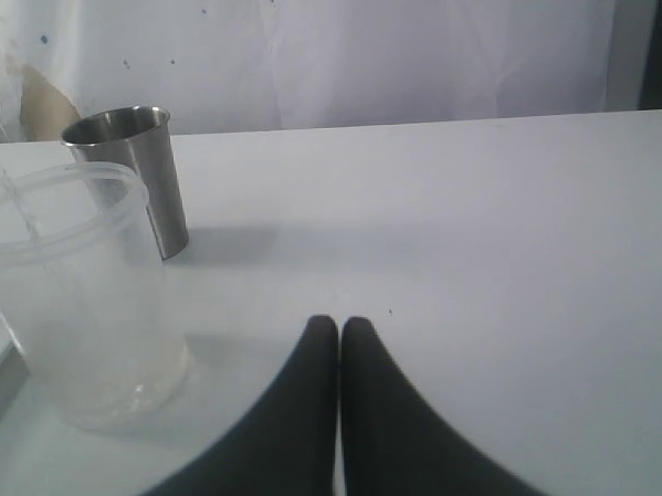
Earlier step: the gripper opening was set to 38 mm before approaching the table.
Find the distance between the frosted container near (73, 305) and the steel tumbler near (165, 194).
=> 21.2 cm
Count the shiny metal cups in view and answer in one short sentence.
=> There is one shiny metal cup.
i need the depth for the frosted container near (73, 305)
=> 25.8 cm
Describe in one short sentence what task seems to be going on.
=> The gripper seems to be working with cup-like containers on a table.
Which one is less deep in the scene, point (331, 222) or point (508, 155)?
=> point (331, 222)
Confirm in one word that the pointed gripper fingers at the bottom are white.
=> Black
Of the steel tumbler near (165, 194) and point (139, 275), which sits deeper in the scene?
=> the steel tumbler near (165, 194)
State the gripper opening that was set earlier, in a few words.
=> It was 38 mm
